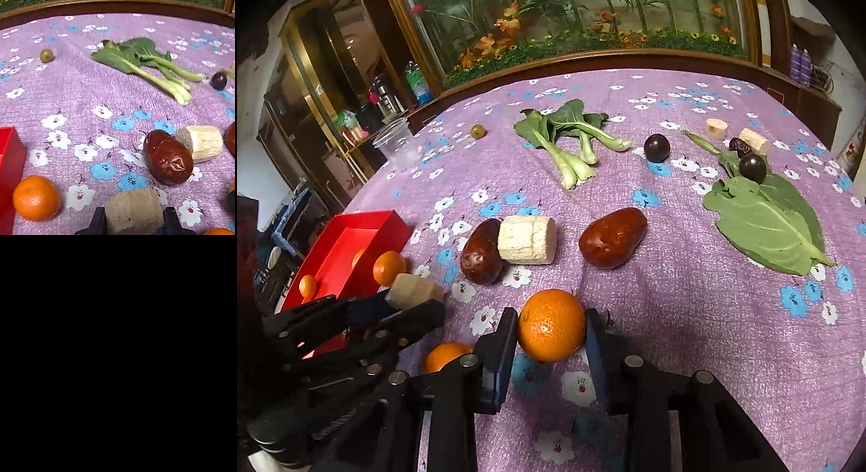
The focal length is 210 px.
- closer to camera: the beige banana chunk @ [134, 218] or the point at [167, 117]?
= beige banana chunk @ [134, 218]
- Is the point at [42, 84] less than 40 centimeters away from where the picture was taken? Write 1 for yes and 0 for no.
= 1
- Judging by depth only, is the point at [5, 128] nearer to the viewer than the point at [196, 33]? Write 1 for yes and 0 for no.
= 1
